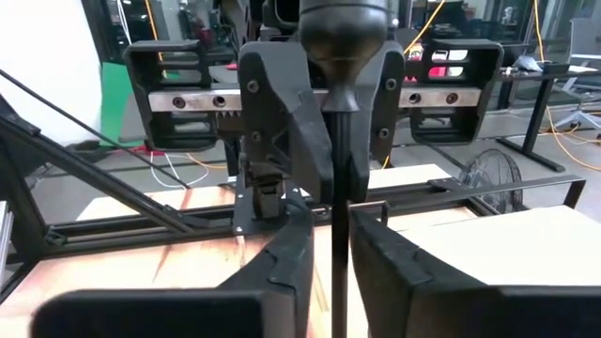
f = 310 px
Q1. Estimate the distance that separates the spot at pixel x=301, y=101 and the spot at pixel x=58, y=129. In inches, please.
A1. 144.5 in

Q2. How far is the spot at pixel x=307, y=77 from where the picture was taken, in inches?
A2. 5.0 in

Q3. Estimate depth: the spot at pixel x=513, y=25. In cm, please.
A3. 316.9 cm

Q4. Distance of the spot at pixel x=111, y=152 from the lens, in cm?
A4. 298.3 cm

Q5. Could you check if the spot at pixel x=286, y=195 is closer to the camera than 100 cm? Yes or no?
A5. yes

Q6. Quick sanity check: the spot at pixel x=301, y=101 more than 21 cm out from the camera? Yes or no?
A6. no

